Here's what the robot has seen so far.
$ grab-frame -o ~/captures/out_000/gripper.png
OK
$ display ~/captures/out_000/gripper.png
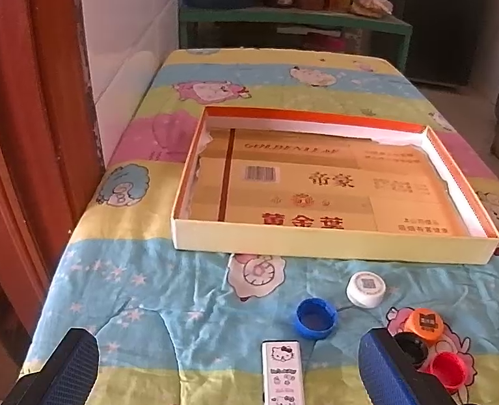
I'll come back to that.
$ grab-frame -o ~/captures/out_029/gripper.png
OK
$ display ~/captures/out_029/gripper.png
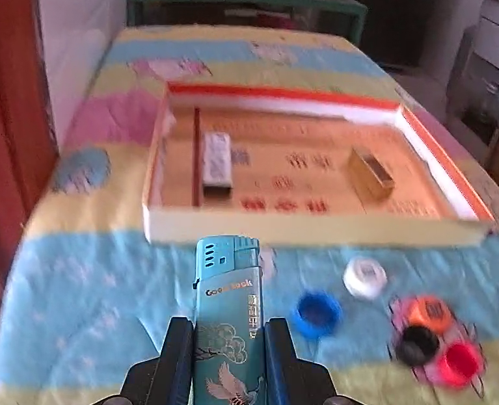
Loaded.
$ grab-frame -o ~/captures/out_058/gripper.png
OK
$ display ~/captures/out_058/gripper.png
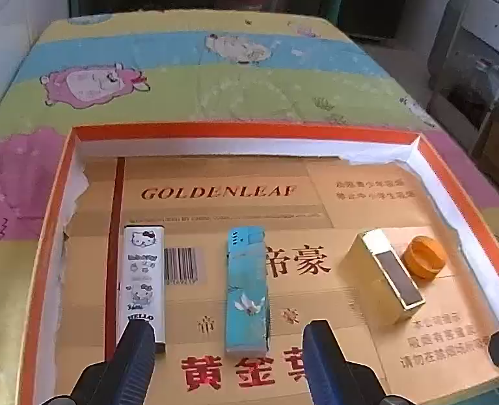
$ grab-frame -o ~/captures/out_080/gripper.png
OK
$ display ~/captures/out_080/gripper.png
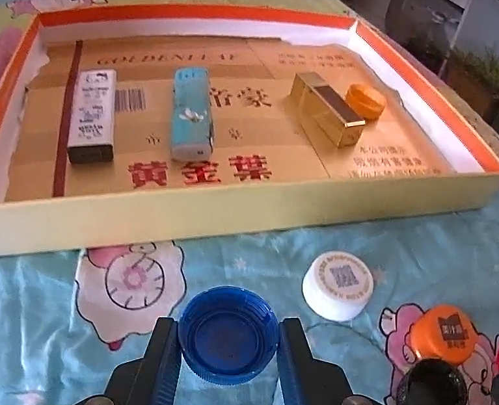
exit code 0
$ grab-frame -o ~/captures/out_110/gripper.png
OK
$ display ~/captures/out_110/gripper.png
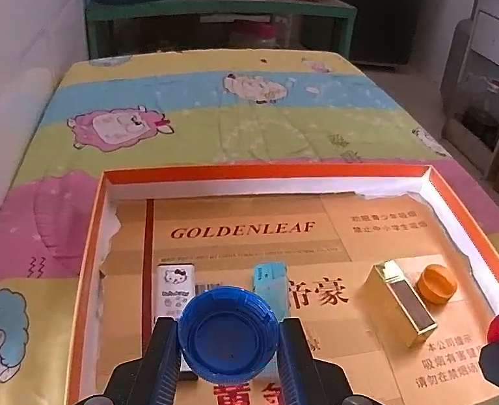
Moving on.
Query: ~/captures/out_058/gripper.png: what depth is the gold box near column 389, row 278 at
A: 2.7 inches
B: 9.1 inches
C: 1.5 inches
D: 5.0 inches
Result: B: 9.1 inches
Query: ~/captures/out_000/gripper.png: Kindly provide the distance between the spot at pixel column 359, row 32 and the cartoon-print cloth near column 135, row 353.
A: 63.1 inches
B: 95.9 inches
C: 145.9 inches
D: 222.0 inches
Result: B: 95.9 inches
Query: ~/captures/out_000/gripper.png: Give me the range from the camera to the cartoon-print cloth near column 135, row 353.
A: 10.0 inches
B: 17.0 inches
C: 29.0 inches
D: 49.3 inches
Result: A: 10.0 inches
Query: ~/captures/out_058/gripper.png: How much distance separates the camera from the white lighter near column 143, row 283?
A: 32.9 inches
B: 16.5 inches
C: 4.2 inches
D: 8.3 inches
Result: D: 8.3 inches
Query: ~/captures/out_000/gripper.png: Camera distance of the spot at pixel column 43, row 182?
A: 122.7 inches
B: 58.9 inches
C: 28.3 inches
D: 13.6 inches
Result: D: 13.6 inches
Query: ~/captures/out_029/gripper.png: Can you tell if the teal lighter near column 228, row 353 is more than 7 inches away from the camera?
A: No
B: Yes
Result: A: No
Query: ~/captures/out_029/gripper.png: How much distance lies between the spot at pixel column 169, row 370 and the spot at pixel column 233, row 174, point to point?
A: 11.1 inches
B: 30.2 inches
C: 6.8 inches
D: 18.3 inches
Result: A: 11.1 inches
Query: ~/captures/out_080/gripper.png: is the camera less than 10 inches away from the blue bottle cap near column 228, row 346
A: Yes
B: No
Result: A: Yes
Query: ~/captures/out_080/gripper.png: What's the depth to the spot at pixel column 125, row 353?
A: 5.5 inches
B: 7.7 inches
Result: A: 5.5 inches
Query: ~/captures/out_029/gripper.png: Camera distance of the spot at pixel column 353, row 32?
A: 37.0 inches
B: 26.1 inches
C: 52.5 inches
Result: C: 52.5 inches
